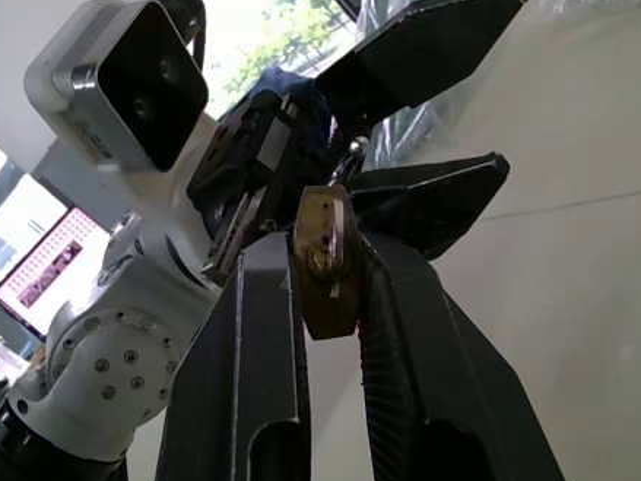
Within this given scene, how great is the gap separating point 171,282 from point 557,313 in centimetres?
18.8

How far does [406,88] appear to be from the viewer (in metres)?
0.183

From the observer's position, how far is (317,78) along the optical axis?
7.47 inches

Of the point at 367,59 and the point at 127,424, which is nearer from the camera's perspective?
the point at 367,59

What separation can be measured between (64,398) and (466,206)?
0.164m

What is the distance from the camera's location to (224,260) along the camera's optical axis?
0.504 ft

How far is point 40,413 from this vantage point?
21.0 centimetres

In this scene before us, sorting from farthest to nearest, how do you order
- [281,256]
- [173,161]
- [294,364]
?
[173,161], [281,256], [294,364]

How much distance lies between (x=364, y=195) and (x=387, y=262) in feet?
0.187

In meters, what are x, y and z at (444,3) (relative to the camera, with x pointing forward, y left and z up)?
(0.159, -0.034, 0.065)

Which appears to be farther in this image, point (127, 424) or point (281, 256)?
point (127, 424)

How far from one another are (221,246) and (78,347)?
9.2 centimetres

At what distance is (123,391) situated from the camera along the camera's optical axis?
21.9 cm

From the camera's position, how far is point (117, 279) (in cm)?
21.4

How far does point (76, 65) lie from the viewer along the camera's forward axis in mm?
148

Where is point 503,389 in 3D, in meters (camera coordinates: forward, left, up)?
(0.066, -0.020, -0.017)

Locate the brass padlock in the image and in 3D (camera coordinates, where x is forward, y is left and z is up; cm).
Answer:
[326, 263], at (9.2, -0.1, -0.4)

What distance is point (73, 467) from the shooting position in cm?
21.8
